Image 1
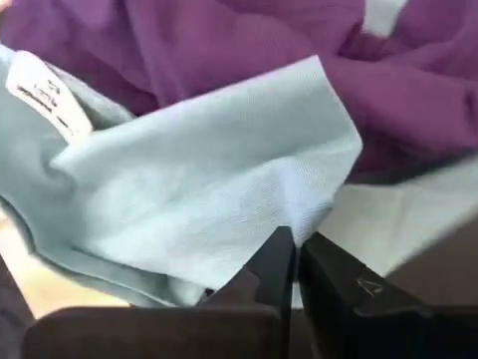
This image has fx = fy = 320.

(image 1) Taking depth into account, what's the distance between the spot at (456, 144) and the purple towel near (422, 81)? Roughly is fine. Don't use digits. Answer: three centimetres
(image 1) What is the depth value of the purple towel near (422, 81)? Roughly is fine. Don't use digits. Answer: thirteen centimetres
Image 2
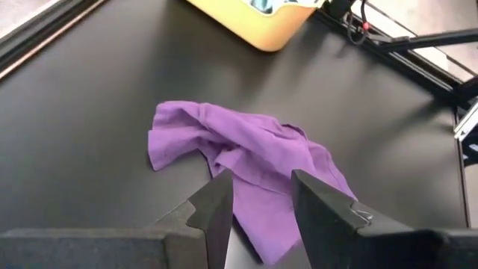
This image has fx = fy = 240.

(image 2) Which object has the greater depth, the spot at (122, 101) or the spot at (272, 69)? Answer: the spot at (272, 69)
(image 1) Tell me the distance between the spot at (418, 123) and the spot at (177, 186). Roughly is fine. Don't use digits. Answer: eleven centimetres
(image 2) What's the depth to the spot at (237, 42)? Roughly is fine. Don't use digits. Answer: forty-four centimetres
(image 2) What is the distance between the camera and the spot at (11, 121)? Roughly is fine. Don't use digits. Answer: twenty-seven centimetres
